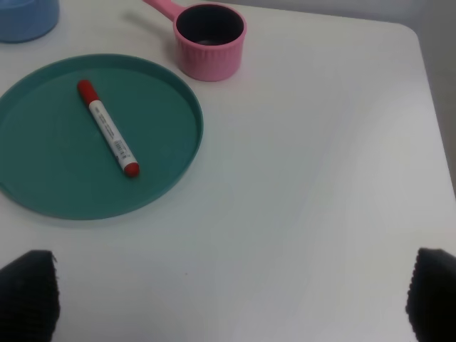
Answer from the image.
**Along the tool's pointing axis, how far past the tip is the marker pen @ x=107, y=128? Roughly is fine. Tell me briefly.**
36 cm along the approach axis.

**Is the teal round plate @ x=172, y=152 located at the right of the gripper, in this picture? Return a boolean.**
False

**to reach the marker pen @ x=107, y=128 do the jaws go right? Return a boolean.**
False

